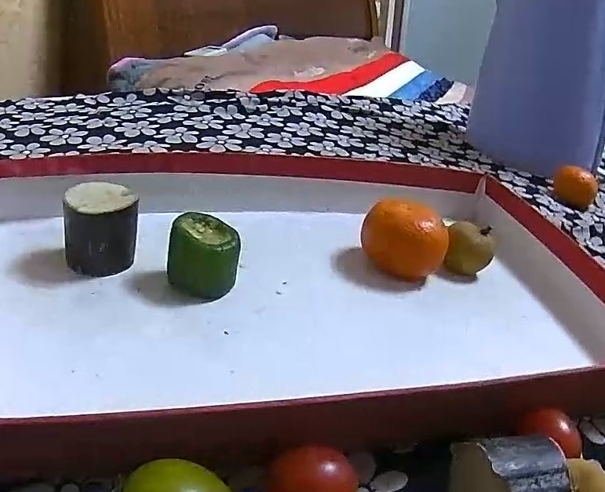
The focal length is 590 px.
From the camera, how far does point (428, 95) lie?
75.48 inches

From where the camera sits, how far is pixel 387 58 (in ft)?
6.200

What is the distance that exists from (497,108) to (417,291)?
1.204 ft

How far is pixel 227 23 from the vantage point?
1.538m

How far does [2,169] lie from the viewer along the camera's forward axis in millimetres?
276

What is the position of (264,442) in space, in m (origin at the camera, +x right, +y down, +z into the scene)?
(-0.010, 0.056, 0.162)

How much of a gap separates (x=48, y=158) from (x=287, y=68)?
113.1cm

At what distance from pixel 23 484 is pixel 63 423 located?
0.037m

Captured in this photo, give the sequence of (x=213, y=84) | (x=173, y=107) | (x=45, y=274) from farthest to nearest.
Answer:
1. (x=213, y=84)
2. (x=173, y=107)
3. (x=45, y=274)

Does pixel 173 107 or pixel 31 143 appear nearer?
pixel 31 143

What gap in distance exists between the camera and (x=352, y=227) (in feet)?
1.122

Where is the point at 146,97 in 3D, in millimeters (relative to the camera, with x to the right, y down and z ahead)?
(-155, -158, 586)

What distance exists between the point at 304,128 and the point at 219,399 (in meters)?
0.386

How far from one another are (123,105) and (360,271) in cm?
37.2

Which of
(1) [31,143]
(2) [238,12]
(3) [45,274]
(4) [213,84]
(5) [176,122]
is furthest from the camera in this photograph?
(2) [238,12]

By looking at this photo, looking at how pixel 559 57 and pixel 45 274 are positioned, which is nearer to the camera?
pixel 45 274

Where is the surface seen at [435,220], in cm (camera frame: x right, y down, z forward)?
(6.7, -1.4, 29.2)

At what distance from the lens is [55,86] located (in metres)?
1.175

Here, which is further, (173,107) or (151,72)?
(151,72)

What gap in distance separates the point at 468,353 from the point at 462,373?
1.7 cm

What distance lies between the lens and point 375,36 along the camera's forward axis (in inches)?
102.59

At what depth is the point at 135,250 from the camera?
267mm

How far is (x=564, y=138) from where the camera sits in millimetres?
558
